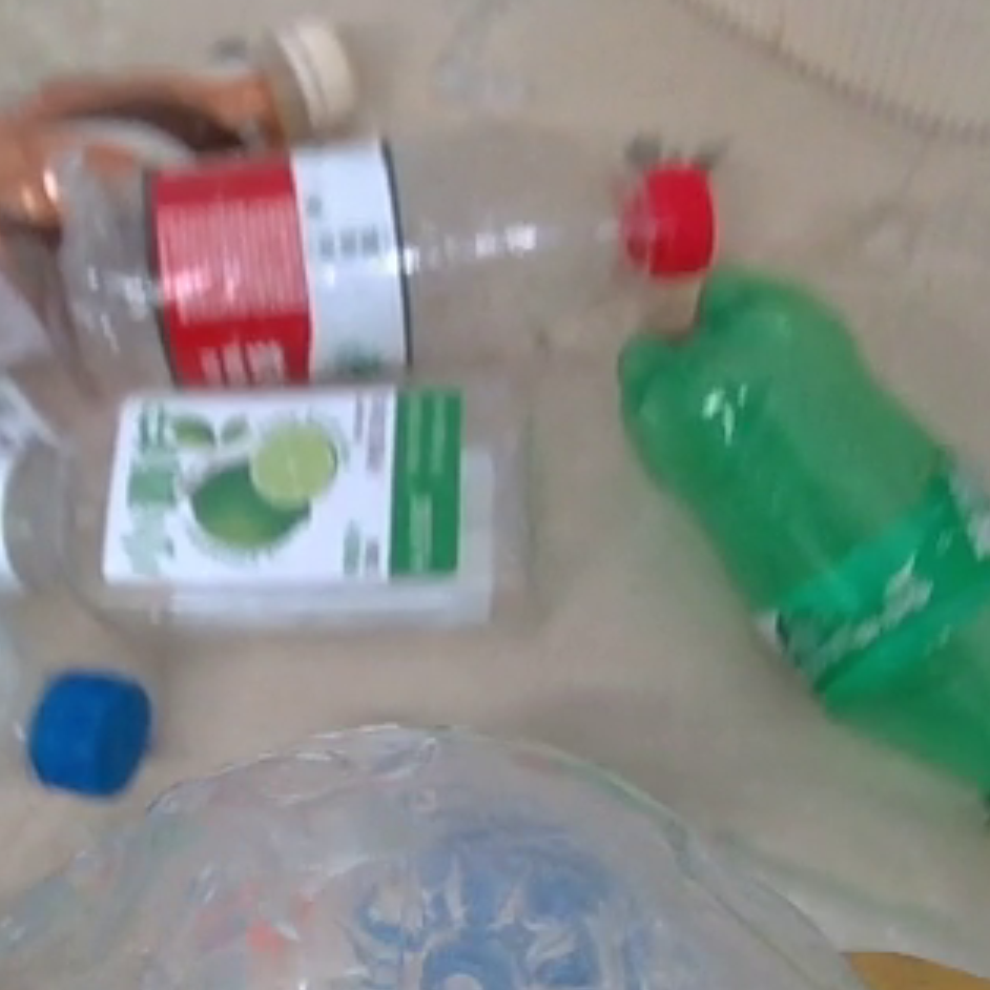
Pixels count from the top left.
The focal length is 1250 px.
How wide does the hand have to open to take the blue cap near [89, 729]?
31 millimeters
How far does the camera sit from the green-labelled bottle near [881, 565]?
274 millimeters
